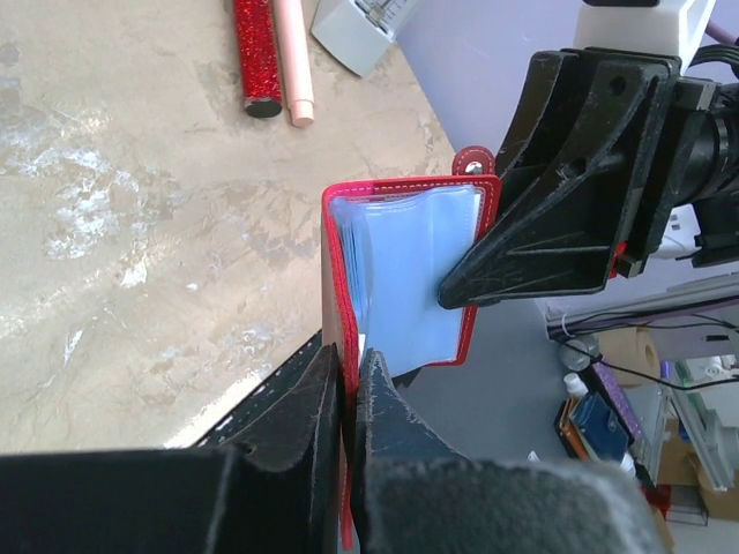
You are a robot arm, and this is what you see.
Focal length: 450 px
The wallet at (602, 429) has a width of 0.11 m.
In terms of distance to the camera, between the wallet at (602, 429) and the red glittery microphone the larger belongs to the wallet.
